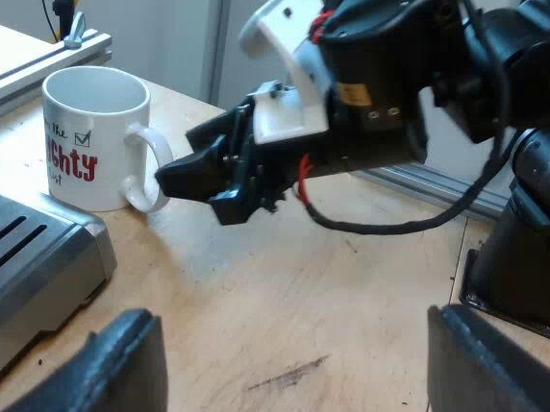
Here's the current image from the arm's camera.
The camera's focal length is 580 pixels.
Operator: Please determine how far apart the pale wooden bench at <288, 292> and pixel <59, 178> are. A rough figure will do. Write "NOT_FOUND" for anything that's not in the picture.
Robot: roughly 209 mm
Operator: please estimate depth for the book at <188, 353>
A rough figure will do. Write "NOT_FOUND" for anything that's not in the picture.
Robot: NOT_FOUND
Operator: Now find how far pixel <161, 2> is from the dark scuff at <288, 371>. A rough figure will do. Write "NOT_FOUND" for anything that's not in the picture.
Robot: roughly 1251 mm
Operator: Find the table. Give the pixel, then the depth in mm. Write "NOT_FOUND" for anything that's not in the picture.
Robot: <337, 292>, 472 mm
